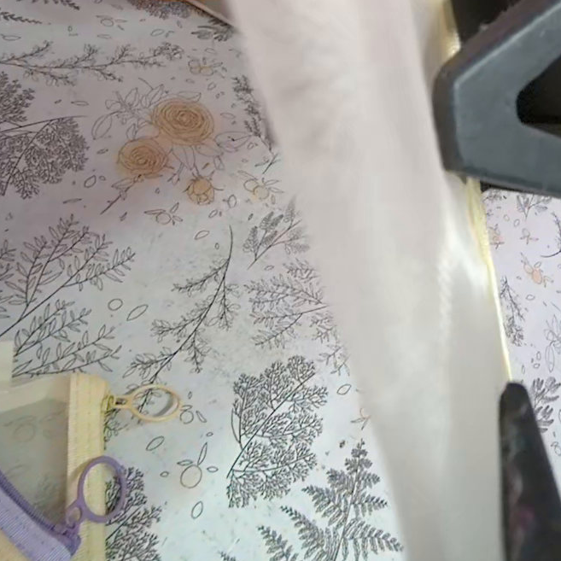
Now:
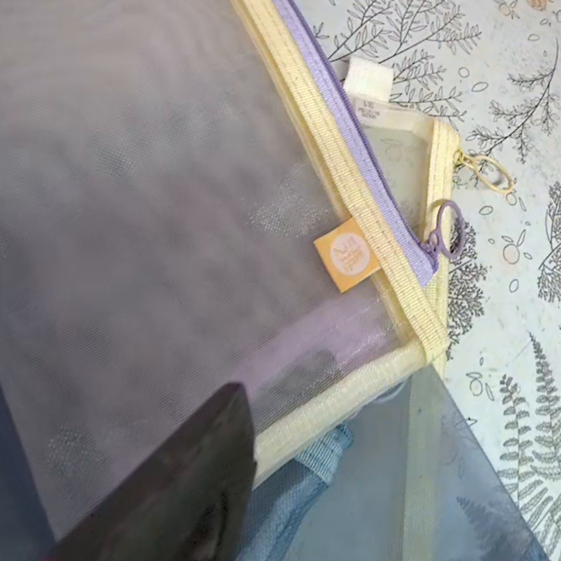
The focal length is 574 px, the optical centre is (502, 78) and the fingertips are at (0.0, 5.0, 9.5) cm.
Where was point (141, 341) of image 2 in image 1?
out of view
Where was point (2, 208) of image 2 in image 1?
out of view
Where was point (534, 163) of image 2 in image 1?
[212, 366]
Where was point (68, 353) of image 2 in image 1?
out of view
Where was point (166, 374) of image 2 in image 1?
out of view
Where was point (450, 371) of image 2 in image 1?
out of view
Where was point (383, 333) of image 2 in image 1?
out of view
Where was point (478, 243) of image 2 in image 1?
[147, 484]
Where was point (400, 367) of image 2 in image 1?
out of view
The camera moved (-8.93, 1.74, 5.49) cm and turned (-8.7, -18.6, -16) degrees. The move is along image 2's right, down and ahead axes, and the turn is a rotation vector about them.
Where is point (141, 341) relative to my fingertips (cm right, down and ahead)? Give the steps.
In image 1: out of view, so can't triangulate
Depth by eye ≈ 18.6 cm
Right of the camera ≈ -11.7 cm
Down from the camera ≈ 8.0 cm
From the fingertips = (right, down, depth) - fingertips = (-11.7, 8.0, 18.6) - (0.0, 5.0, 9.5) = (-11.7, 3.0, 9.1) cm
Between the fingers? no
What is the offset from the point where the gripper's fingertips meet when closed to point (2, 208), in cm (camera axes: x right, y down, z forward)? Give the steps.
In image 1: out of view, so can't triangulate
Depth by eye ≈ 18.2 cm
Right of the camera ≈ -15.9 cm
Down from the camera ≈ 3.8 cm
From the fingertips = (right, down, depth) - fingertips = (-15.9, 3.8, 18.2) - (0.0, 5.0, 9.5) = (-15.9, -1.2, 8.7) cm
Between the fingers? no
